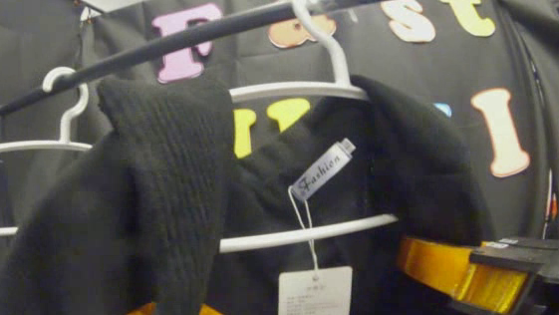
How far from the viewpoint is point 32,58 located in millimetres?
776

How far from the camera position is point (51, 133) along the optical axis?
867 millimetres

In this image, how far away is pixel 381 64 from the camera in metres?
1.01

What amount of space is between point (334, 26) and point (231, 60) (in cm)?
39.3

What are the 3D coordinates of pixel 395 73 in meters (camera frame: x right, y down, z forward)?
(0.412, -0.302, 1.005)

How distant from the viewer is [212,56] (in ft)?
3.50

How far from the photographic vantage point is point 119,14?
101.3 cm

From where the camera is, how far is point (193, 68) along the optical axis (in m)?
1.05

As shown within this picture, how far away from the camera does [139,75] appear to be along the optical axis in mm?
993

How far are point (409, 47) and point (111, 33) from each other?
111.0cm

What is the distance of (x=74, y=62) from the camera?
0.98m

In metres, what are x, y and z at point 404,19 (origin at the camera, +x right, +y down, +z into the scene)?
(0.494, -0.525, 0.995)

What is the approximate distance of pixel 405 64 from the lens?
3.286 feet

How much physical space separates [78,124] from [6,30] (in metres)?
0.47

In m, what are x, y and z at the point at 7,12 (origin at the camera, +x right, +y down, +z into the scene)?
(-0.843, -0.561, 0.655)
